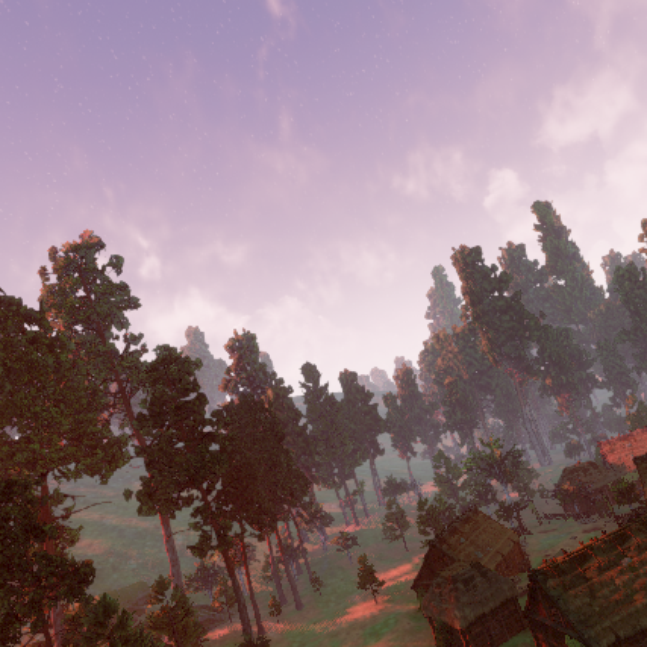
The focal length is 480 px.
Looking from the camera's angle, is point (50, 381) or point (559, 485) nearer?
point (50, 381)

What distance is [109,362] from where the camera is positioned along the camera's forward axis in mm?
66571

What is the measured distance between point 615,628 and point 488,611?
37.6 feet

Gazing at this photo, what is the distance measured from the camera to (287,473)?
72208 millimetres

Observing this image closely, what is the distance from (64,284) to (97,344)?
9939 millimetres

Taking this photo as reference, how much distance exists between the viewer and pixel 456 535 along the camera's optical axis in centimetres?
5253

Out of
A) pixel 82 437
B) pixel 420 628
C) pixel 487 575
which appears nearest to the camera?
pixel 487 575

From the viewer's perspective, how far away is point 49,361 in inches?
2363

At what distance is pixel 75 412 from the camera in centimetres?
6580

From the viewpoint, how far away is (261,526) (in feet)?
199

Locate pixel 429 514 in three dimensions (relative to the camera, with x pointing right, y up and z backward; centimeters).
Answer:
(1559, -2817, -6739)

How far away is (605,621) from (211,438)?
4483 centimetres

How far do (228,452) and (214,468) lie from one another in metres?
5.52

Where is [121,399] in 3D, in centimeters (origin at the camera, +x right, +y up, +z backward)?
(-3122, -1256, -7932)

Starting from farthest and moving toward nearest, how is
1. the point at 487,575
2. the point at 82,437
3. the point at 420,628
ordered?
the point at 82,437 > the point at 420,628 > the point at 487,575

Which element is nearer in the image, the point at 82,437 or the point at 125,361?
the point at 82,437

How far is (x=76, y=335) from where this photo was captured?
3126 inches

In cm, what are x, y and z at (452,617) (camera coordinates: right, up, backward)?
(1112, -2547, -3892)

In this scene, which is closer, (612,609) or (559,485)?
(612,609)

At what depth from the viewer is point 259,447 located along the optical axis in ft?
226

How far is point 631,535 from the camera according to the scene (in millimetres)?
35541

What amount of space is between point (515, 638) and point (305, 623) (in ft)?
99.5

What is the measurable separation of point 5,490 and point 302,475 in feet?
131
